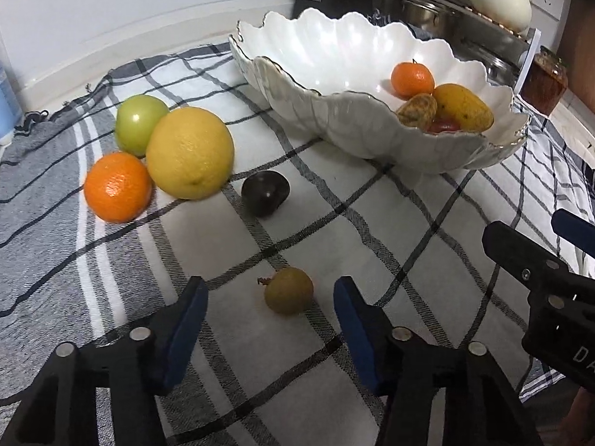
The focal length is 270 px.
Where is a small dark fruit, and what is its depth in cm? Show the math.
Position in the image: (264, 189)
Edge pixels: (247, 208), (280, 174)
Apparent span = sqrt((280 - 247)^2 + (208 - 174)^2) = 47 px
Real span: about 2.8 cm
Depth = focal length * real span / apparent span = 270 * 2.8 / 47 = 16.1 cm
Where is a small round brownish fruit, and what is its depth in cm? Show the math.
Position in the image: (289, 289)
Edge pixels: (265, 300), (311, 283)
Apparent span = sqrt((311 - 265)^2 + (300 - 283)^2) = 49 px
Real span: about 2.3 cm
Depth = focal length * real span / apparent span = 270 * 2.3 / 49 = 12.7 cm
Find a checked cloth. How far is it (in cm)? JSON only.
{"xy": [272, 403], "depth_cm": 10.2}
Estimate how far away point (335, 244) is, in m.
0.153
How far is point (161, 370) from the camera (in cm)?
6.1
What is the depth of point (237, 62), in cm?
19.0
